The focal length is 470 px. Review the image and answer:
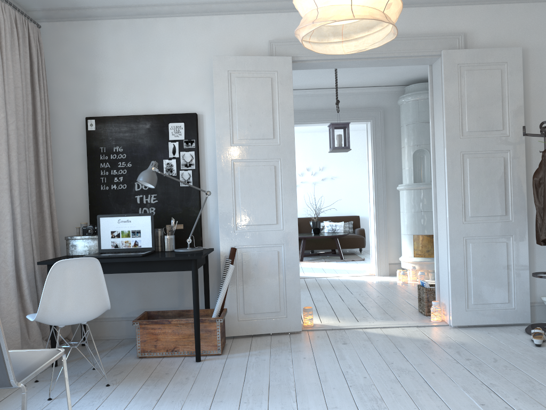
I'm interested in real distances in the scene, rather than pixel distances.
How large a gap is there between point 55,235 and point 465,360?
331 centimetres

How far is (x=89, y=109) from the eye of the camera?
13.4 feet

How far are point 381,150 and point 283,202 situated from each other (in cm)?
351

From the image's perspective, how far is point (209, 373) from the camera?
123 inches

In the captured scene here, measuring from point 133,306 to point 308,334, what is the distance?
1537 mm

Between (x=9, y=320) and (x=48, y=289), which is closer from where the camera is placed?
(x=48, y=289)

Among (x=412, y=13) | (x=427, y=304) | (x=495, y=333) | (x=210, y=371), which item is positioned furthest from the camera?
(x=427, y=304)

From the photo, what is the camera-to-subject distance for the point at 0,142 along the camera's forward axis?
3288 millimetres

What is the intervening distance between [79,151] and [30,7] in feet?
4.08

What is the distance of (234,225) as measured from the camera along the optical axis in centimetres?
393

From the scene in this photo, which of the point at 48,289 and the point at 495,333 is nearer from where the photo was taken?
the point at 48,289

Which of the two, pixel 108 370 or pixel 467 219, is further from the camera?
pixel 467 219

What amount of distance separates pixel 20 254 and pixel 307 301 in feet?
10.0

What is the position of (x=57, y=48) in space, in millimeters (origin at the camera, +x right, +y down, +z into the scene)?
(-1857, -1421, 4081)

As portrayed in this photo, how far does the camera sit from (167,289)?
4.10 metres

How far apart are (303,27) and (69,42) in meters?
3.37

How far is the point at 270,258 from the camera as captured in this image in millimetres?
3976

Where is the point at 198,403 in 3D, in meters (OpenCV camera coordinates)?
(-0.42, 1.06, 2.64)

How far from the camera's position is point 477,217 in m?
4.00

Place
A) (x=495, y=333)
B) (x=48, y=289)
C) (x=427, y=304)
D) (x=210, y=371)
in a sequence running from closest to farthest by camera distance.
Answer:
(x=48, y=289) < (x=210, y=371) < (x=495, y=333) < (x=427, y=304)

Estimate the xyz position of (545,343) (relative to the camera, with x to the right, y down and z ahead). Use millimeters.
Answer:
(2014, 959, 3497)

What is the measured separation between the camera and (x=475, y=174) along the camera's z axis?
3984mm

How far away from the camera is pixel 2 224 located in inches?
129
